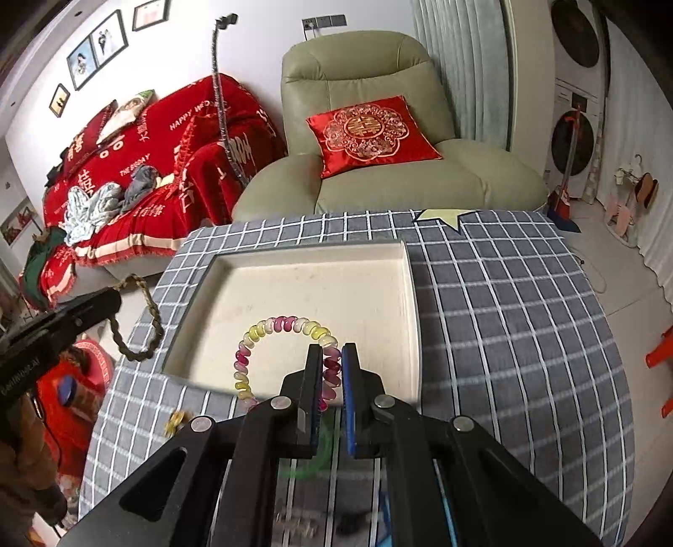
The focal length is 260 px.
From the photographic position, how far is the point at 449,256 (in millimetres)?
341

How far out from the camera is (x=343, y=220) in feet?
1.444

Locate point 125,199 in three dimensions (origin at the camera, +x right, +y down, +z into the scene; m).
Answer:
(-1.230, -0.527, 1.130)

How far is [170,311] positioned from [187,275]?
8.0 cm

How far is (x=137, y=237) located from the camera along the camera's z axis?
932 millimetres

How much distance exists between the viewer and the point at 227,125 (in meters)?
1.052

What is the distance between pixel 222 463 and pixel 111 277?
1666 millimetres

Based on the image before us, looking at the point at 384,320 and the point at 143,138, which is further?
the point at 143,138

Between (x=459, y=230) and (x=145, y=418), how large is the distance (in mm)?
543

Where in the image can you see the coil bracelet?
(268, 337)

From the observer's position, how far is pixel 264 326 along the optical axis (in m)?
0.144

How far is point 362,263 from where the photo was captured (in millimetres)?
358

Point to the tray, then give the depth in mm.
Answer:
[410, 303], 281 mm

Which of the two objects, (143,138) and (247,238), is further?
(143,138)

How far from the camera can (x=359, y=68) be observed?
33.22 inches

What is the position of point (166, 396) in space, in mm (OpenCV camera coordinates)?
(-214, 144, 268)

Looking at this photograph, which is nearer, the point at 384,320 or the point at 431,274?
the point at 384,320

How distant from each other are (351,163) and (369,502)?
33.24 inches

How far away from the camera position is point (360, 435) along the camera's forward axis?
2.61 inches
